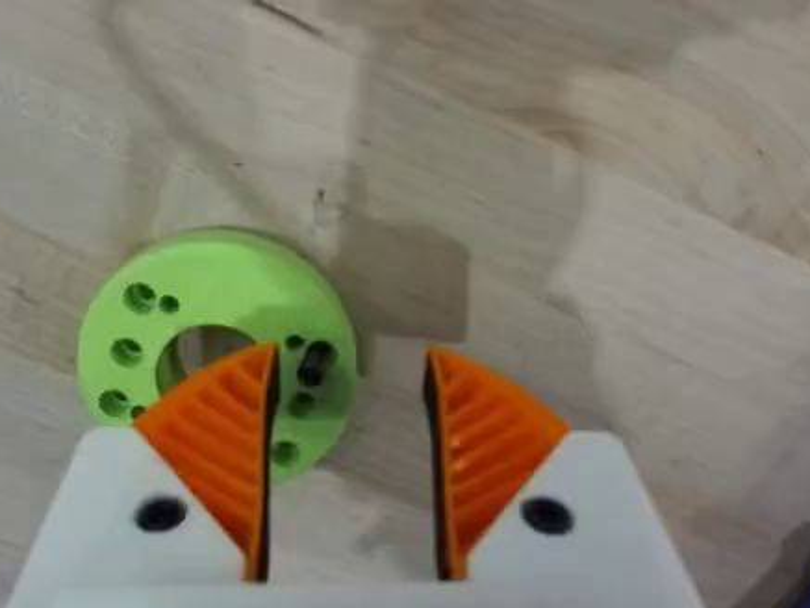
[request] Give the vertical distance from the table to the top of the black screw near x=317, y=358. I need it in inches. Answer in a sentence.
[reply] It reaches 1.0 in.
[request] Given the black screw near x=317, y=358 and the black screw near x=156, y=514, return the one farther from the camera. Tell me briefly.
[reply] Looks like the black screw near x=317, y=358.
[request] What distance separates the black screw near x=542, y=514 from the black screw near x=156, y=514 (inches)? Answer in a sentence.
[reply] It's about 2.5 in.
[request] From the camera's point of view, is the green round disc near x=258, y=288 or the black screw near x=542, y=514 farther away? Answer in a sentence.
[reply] The green round disc is more distant.
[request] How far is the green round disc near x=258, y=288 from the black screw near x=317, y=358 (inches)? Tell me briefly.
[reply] roughly 1.1 in
